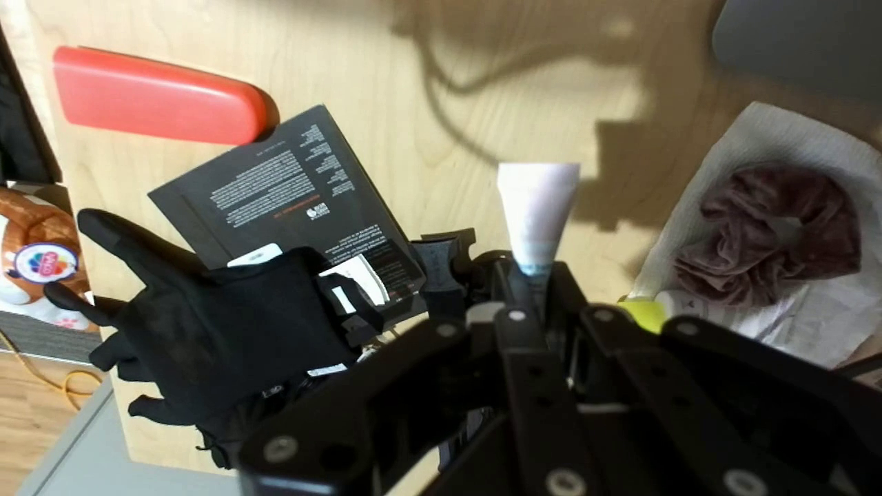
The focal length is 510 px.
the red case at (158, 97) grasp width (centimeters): 4.1
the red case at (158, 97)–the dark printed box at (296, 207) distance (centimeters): 9.5
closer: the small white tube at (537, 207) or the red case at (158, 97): small white tube
